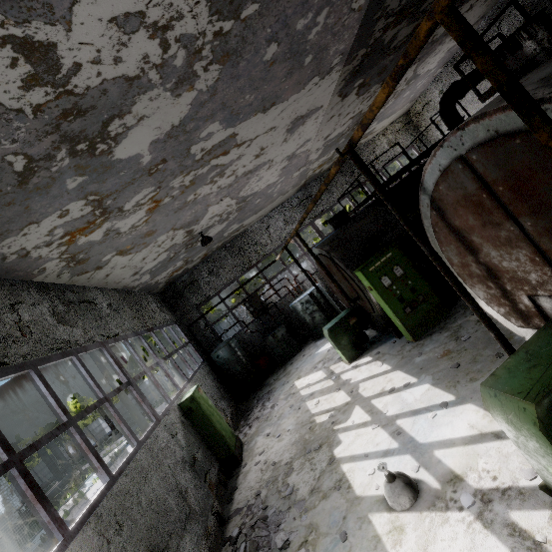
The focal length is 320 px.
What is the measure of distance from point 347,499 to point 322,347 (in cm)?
889

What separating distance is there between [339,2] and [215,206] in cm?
667

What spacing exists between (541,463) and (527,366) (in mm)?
968

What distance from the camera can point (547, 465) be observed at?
3279 mm

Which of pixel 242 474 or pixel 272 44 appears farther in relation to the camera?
pixel 242 474

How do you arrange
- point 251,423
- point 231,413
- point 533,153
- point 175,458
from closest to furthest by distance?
point 533,153, point 175,458, point 251,423, point 231,413

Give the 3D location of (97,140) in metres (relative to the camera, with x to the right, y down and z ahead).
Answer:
(-2.67, -2.03, 4.66)

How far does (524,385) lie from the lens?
321cm

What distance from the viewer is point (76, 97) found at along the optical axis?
382 cm

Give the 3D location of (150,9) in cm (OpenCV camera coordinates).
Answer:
(-142, -301, 346)

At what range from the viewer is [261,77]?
5993mm

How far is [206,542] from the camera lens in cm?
653

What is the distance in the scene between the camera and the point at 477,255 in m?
4.35

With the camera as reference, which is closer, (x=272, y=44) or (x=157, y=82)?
(x=157, y=82)

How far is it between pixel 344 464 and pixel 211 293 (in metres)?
12.3

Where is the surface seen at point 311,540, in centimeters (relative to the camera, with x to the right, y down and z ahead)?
(57, 420, 530)

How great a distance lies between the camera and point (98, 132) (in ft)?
14.9

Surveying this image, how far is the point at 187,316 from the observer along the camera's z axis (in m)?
17.1

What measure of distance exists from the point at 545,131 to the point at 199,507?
852cm

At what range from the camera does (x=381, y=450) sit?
5989mm

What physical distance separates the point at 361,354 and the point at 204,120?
8.32 meters

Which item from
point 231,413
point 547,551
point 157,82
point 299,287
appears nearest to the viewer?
point 547,551

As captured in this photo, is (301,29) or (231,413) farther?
(231,413)
